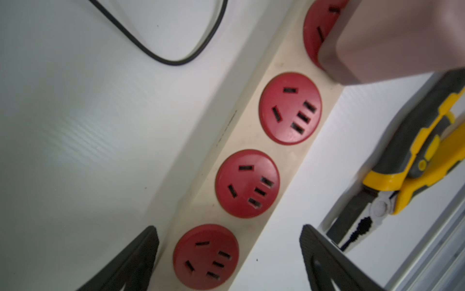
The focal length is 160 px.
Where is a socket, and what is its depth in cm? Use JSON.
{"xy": [247, 177], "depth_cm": 8.5}
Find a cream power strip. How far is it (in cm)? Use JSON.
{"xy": [215, 229], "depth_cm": 8.6}
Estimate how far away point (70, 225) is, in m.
0.101
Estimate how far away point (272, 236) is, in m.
0.129
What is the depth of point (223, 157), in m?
0.085
